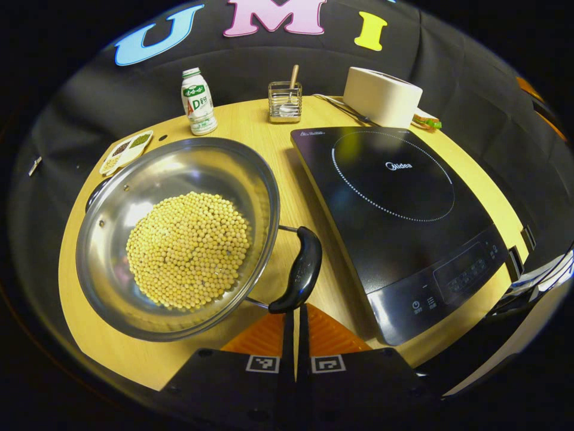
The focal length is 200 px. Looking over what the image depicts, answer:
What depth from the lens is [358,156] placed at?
250mm

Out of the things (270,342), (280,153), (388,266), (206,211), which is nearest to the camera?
(270,342)

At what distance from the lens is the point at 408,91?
0.282 metres

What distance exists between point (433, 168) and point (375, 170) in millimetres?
125

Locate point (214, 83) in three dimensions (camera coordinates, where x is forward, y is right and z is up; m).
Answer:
(0.489, -0.264, 0.533)

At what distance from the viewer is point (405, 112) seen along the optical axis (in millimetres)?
338

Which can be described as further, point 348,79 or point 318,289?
point 348,79

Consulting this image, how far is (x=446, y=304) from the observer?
0.402ft

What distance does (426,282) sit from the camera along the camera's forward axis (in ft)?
0.465

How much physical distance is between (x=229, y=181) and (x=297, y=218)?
0.355 ft

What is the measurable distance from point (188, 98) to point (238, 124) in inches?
6.19

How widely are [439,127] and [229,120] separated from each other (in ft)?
2.084

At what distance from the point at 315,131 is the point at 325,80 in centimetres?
43.5

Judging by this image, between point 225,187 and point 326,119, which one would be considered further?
point 326,119

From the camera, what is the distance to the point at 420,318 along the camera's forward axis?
0.395 feet

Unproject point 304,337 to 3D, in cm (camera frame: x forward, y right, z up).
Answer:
(8.5, 0.9, -7.7)

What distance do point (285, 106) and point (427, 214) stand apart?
15.46 inches

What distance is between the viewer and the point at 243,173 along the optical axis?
0.231m

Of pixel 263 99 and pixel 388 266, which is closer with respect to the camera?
pixel 388 266

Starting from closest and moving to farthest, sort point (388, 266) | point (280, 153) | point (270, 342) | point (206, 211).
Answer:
point (270, 342) → point (388, 266) → point (206, 211) → point (280, 153)

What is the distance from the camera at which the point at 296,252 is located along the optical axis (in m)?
0.224

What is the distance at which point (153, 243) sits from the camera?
0.214 m

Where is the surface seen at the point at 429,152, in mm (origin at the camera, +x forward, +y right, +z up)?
(267, 265, 136)
